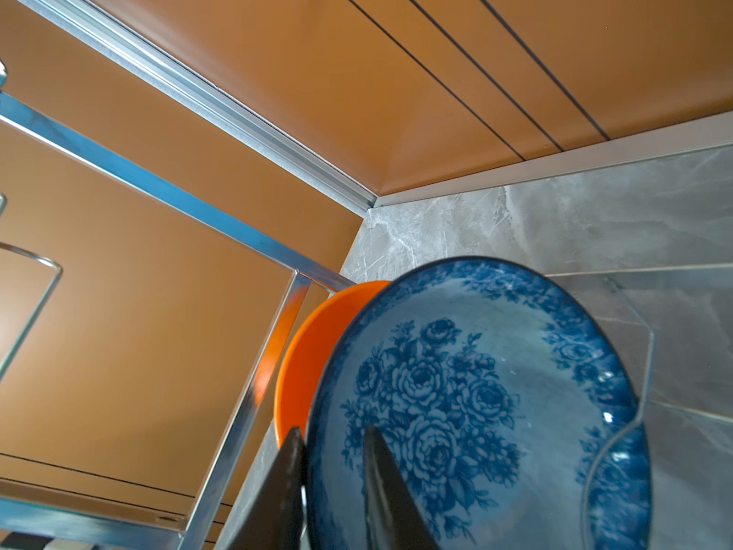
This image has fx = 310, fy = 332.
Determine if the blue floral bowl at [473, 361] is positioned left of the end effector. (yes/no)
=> no
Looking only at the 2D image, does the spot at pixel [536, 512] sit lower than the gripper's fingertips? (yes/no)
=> Yes.
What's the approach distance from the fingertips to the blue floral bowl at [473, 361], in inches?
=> About 1.5 inches.
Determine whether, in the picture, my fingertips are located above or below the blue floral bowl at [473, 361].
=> Below.
